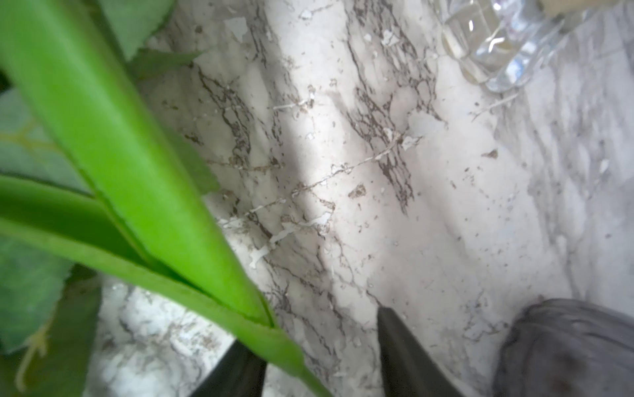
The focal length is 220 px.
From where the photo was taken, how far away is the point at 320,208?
0.114 meters

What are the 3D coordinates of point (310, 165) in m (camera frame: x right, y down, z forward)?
(-0.004, -0.015, 0.113)

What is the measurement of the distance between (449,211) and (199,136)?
0.142 metres

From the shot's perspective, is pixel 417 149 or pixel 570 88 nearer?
pixel 417 149

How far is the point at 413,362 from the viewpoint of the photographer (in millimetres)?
67

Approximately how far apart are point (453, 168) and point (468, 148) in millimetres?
17

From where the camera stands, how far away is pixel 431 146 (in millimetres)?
132

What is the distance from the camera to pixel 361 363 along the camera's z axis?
0.121m

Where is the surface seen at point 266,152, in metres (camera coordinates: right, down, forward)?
(-0.025, -0.020, 0.107)

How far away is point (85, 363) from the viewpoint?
0.291ft

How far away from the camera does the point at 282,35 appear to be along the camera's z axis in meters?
0.108

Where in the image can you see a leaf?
[137, 172]

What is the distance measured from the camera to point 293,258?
111mm

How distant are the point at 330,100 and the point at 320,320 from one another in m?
0.106

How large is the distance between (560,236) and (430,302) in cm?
12.0

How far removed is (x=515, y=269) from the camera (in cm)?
15.1

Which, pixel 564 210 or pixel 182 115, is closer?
pixel 182 115

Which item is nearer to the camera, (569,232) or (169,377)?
(169,377)
